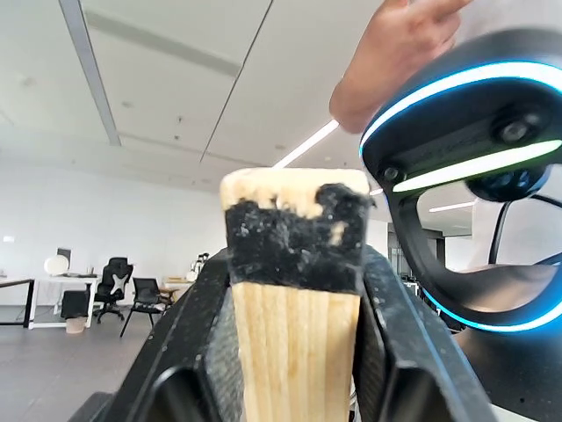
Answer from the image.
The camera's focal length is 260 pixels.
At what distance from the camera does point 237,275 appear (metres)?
0.062 m
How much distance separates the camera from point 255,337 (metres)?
0.066 m
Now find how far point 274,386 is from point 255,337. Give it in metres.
0.016 m
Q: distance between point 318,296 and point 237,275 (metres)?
0.019 m
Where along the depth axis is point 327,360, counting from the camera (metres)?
0.065 m
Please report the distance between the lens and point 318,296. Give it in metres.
0.060 m
